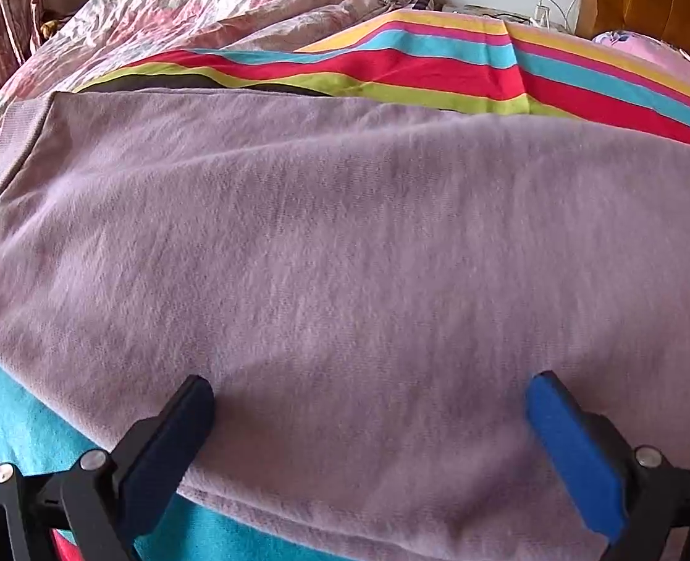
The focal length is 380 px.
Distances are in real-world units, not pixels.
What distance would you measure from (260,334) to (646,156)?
22.1cm

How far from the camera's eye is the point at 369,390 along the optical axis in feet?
0.36

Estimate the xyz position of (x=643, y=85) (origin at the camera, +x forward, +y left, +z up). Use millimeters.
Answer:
(277, -317, 210)

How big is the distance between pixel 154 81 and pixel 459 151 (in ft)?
0.80

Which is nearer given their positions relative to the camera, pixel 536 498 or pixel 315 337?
pixel 536 498

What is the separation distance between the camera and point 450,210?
0.473ft

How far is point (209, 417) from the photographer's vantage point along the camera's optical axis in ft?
0.35

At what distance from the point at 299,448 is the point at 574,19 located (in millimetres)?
1728

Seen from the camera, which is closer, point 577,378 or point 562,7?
point 577,378

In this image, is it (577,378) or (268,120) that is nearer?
(577,378)

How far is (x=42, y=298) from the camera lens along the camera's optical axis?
128 millimetres

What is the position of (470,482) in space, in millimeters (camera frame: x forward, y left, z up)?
(94, -35, -57)

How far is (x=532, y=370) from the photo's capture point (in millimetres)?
110

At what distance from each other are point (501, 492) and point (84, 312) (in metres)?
0.16

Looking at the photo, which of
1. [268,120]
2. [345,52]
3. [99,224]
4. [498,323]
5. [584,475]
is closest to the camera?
[584,475]

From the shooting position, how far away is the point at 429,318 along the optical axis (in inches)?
4.82

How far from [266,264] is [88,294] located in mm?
76

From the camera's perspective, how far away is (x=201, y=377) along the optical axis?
0.11 meters

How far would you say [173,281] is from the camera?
0.13 meters

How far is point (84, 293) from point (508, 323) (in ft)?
0.53

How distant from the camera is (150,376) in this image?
4.49 inches

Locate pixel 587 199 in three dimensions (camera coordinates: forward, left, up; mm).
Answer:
(145, -109, 36)

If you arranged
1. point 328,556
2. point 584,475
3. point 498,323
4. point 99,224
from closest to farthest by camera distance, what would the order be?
point 584,475, point 328,556, point 498,323, point 99,224
